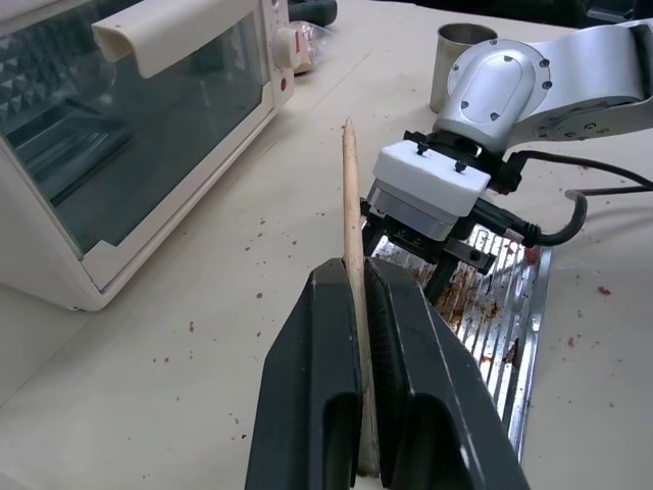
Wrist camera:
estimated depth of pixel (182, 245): 323 millimeters
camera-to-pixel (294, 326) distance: 73 millimeters
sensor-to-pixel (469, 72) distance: 240 millimeters
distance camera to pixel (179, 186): 298 millimeters
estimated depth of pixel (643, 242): 300 millimeters
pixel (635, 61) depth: 223 millimeters
